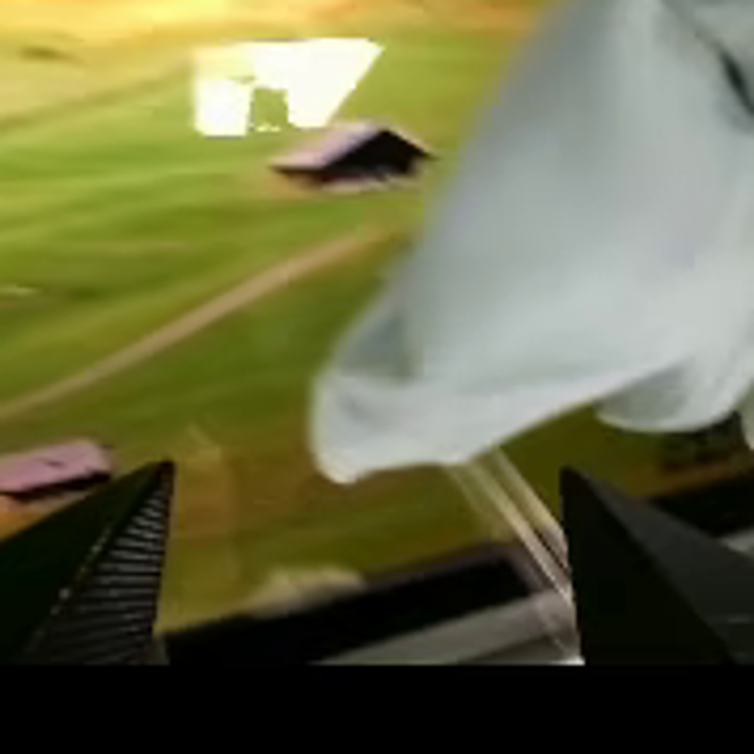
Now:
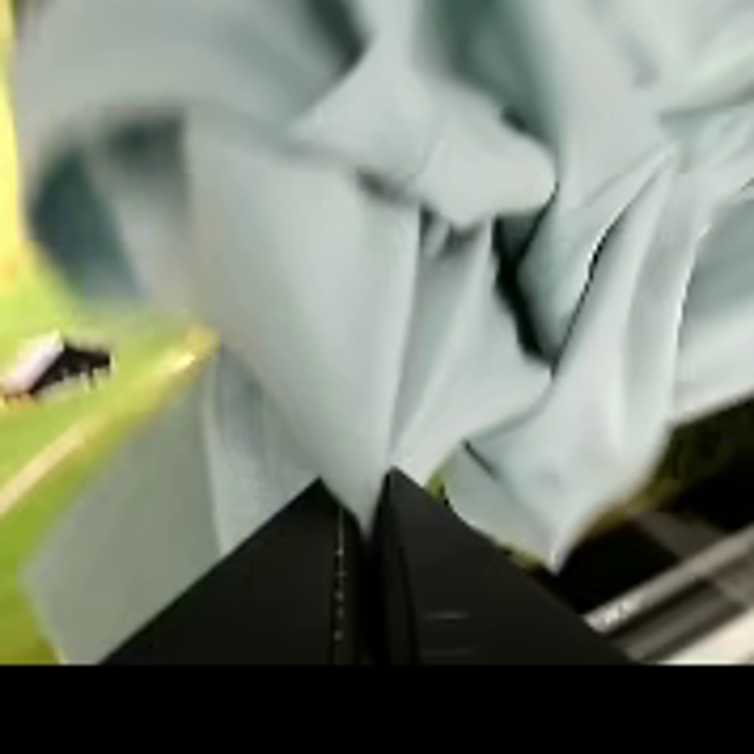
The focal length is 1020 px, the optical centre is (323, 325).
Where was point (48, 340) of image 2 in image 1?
[365, 117]
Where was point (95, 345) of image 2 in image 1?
[419, 138]
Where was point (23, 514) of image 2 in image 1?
[248, 322]
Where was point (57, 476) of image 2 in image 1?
[304, 285]
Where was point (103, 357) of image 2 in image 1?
[426, 153]
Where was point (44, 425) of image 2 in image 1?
[316, 220]
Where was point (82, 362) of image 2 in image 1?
[399, 152]
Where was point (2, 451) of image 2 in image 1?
[254, 240]
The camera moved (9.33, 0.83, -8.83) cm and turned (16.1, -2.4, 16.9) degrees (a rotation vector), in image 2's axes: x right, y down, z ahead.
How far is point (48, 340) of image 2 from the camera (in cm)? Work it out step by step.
Same point in image 1: (365, 117)
Lens distortion: small
Without the rotation = (365, 117) rotated by (-16.1, 2.4, -16.9) degrees = (387, 393)
Parallax in x = 387 - 48 = 339 px
Pixels from centre = 387 - 323 = 64 px
Depth = (focal length · move right - pixels from centre · move ahead) / parallax = (1020 · 9.33 - 64 · (-8.83)) / 339 = (9516.6 - (-565.12)) / 339 = 10081.72 / 339 = 29.7 cm
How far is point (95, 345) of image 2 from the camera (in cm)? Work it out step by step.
Same point in image 1: (419, 138)
Lens distortion: small
Without the rotation = (419, 138) rotated by (-16.1, 2.4, -16.9) degrees = (444, 397)
Parallax in x = 444 - 95 = 349 px
Pixels from centre = 444 - 323 = 121 px
Depth = (focal length · move right - pixels from centre · move ahead) / parallax = (1020 · 9.33 - 121 · (-8.83)) / 349 = (9516.6 - (-1068.43)) / 349 = 10585.03 / 349 = 30.3 cm
